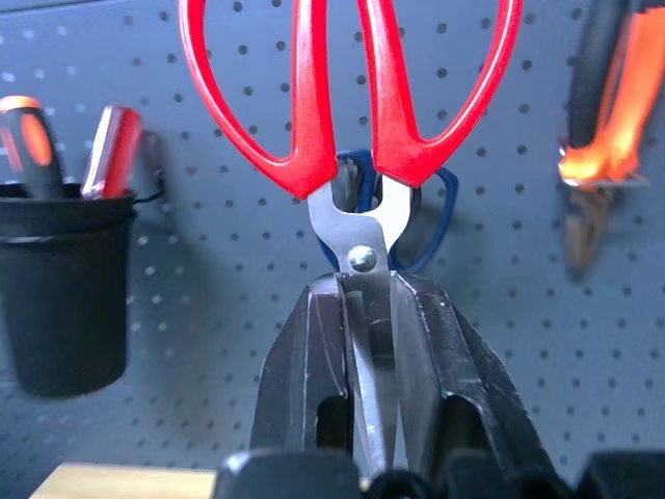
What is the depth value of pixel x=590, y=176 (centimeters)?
21.2 centimeters
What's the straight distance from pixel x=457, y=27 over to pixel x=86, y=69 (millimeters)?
237 millimeters
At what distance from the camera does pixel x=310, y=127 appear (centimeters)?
9.7 centimeters
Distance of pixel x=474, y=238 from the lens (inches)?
10.3 inches
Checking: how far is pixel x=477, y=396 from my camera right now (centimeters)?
6.4 centimeters
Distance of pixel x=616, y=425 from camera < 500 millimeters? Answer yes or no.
yes
